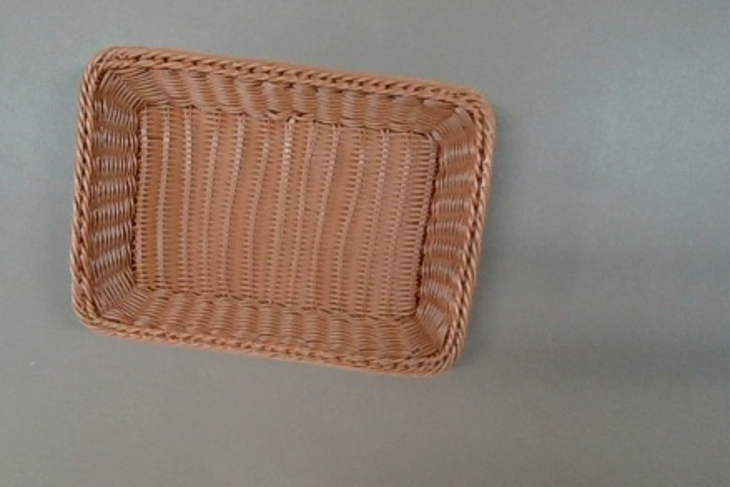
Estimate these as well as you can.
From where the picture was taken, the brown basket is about 60.2 centimeters away.
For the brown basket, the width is 24.4 centimeters.
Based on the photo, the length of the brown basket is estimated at 34.3 centimeters.
